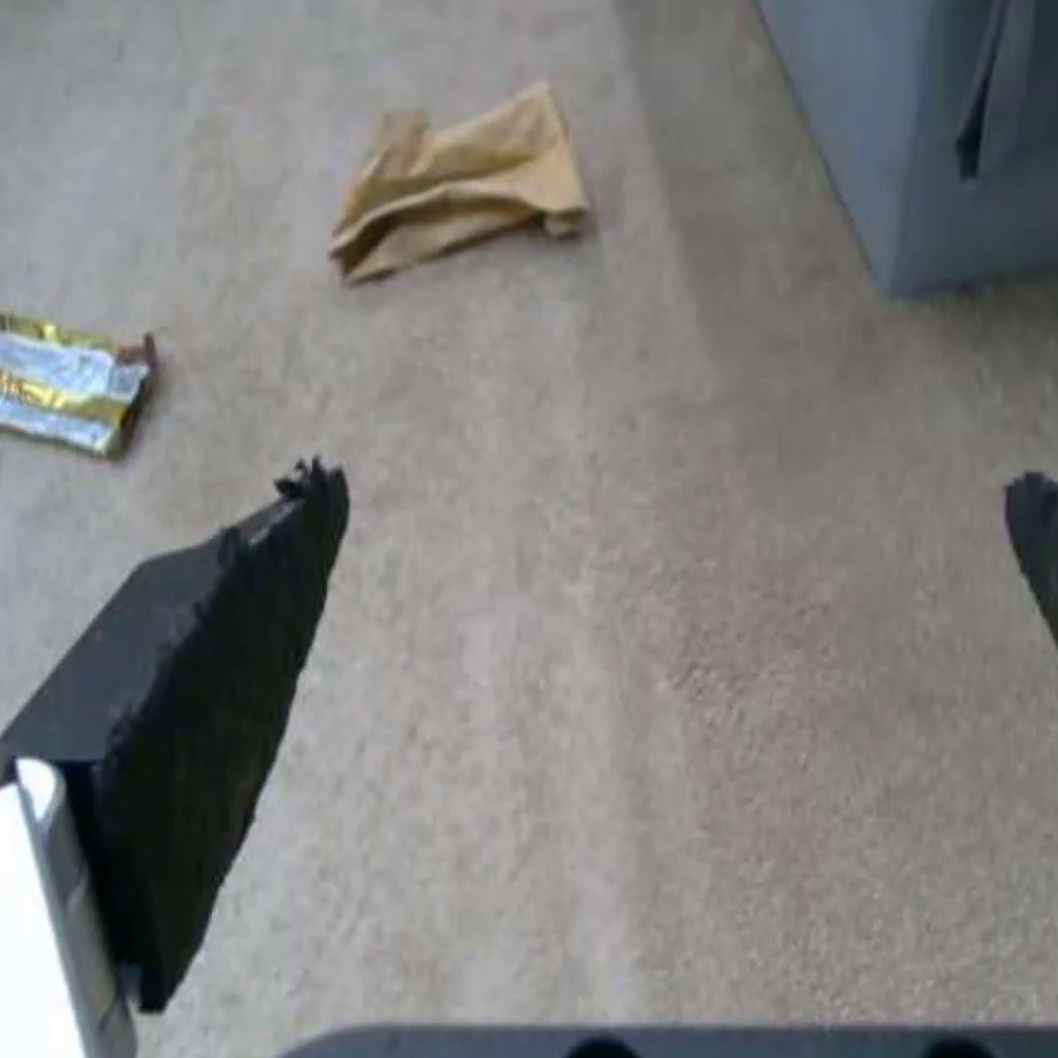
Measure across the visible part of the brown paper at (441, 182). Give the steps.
Physical size ≈ 16.0 cm
Edge pixels: (344, 204), (572, 154)
Size in pixels = √((572 − 344)² + (204 − 154)²) = 233 px
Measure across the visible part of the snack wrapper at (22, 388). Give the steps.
Physical size ≈ 7.7 cm
Edge pixels: (13, 430), (39, 322)
Size in pixels = √((39 − 13)² + (430 − 322)²) = 111 px
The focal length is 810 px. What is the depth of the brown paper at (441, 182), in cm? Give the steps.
Depth = focal length × physical size ÷ size in pixels = 810 × 16.0 ÷ 233 = 55.6 cm
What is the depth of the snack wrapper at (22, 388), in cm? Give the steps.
Depth = focal length × physical size ÷ size in pixels = 810 × 7.7 ÷ 111 = 56.2 cm
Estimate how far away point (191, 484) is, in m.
0.50
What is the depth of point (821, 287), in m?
0.53
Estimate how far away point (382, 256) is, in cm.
58.0
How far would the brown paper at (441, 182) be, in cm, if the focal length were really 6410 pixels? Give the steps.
Depth = focal length × physical size ÷ size in pixels = 6410 × 16.0 ÷ 233 = 440.2 cm
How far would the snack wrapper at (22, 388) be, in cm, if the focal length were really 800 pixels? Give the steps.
Depth = focal length × physical size ÷ size in pixels = 800 × 7.7 ÷ 111 = 55.5 cm
